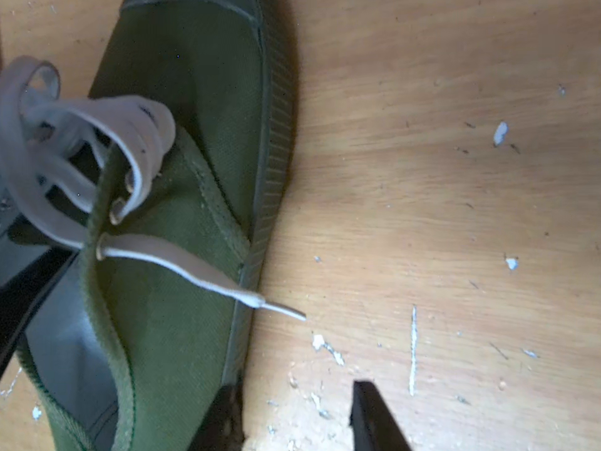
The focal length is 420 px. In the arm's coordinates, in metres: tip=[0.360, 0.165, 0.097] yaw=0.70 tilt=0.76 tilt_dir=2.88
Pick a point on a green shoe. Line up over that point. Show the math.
Green shoe: pixel (138, 332)
Where the gripper would land: (386, 328)
Gap right in the picture ≈ -0.086 m
Gap up in the picture ≈ -0.001 m
Picture right, in the arm's axes = (cos(yaw), sin(yaw)) = (cos(0.70), sin(0.70)) = (0.765, 0.644)
Picture up, in the arm's axes = (-sin(yaw), cos(yaw)) = (-0.644, 0.765)
Move = gap right * picture right + gap up * picture up = -0.086 * (0.765, 0.644) + (-0.001) * (-0.644, 0.765) = (-0.065, -0.056) m
New position = tip + move = (0.360, 0.165) + (-0.065, -0.056) = (0.295, 0.109) m
Length of the move = sqrt((-0.065)^2 + (-0.056)^2) = 0.086 m
Lined up already (within 0.02 m)? 0.086 >= 0.02, so no
